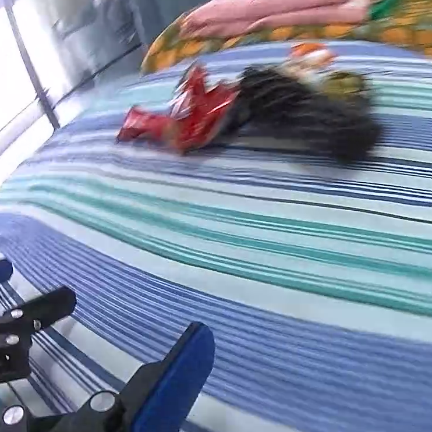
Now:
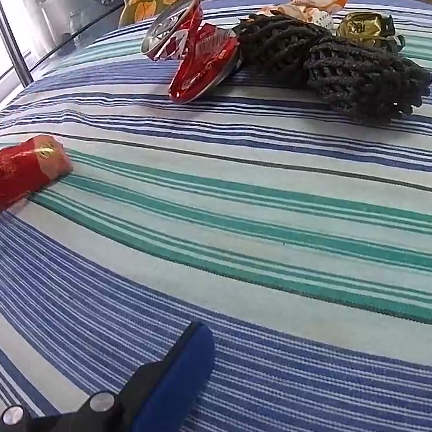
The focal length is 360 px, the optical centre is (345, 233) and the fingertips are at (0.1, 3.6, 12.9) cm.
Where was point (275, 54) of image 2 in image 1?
[268, 107]
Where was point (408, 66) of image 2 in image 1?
[373, 120]
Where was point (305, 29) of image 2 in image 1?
[295, 85]
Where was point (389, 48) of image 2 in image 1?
[361, 103]
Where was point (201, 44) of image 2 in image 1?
[207, 99]
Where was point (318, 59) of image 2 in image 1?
[299, 117]
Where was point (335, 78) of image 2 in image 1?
[311, 132]
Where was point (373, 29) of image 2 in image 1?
[351, 85]
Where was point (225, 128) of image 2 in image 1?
[230, 171]
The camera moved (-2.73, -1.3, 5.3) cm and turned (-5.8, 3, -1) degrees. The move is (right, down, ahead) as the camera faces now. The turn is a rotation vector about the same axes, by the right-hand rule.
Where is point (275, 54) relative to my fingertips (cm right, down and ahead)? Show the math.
In image 1: (268, 107)
Lens distortion: too large to triangulate
Estimated depth ≈ 19.2 cm
Right of the camera ≈ -4.2 cm
Down from the camera ≈ -10.6 cm
Offset = (right, down, depth) - fingertips = (-4.2, -10.6, 19.2) - (0.1, 3.6, 12.9) = (-4.3, -14.2, 6.3) cm
Would closing now pinch that exact spot? no
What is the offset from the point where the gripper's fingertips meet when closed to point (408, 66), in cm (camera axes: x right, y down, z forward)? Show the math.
In image 1: (373, 120)
Lens distortion: too large to triangulate
Estimated depth ≈ 16.8 cm
Right of the camera ≈ 3.2 cm
Down from the camera ≈ -8.5 cm
Offset = (right, down, depth) - fingertips = (3.2, -8.5, 16.8) - (0.1, 3.6, 12.9) = (3.1, -12.1, 3.9) cm
Would closing now pinch that exact spot? no
